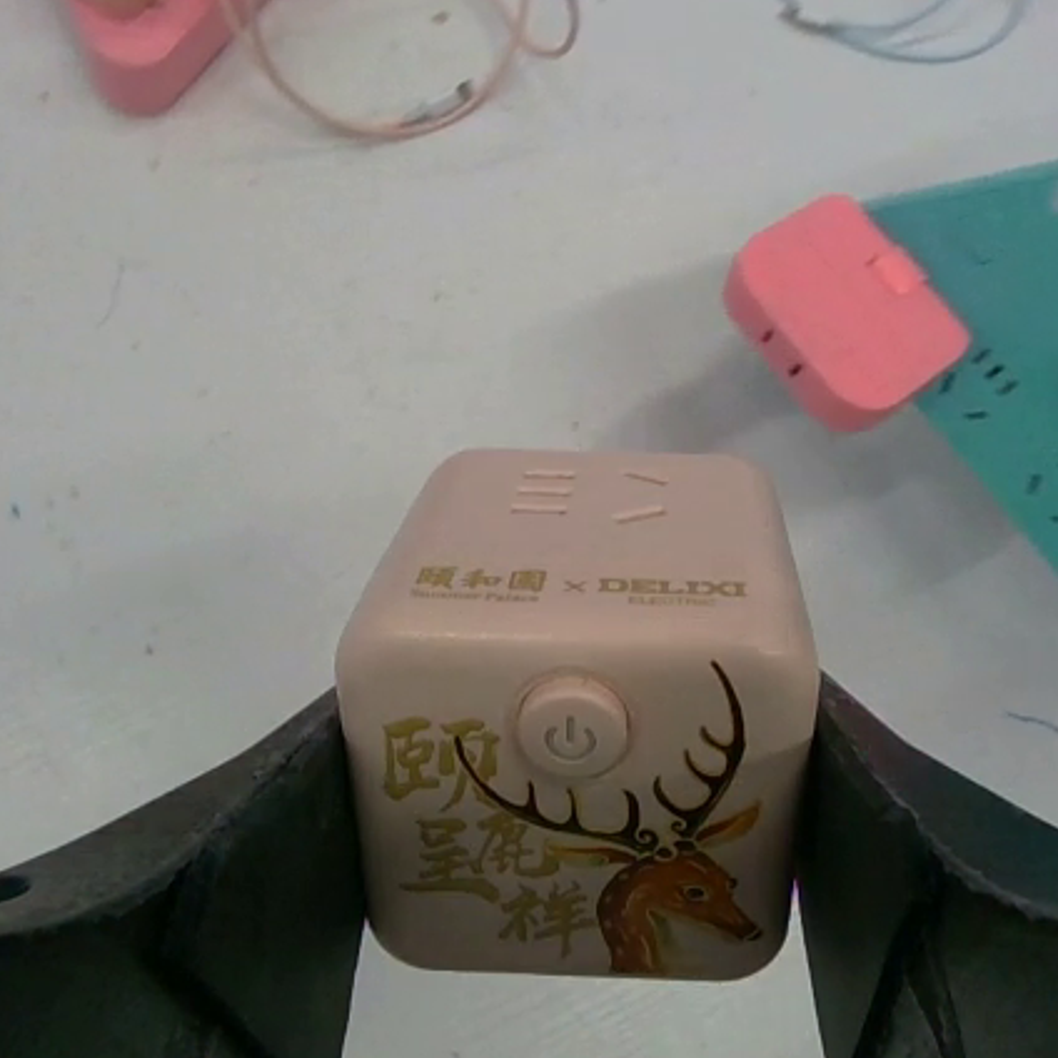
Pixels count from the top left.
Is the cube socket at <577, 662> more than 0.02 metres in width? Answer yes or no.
yes
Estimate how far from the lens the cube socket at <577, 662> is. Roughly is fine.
about 0.11 metres
